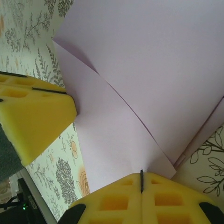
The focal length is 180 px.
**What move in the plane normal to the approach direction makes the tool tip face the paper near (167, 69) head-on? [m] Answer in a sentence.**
It needs 0.011 m to the right and 0.054 m up.

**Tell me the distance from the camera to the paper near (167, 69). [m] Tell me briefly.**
Depth: 0.081 m.

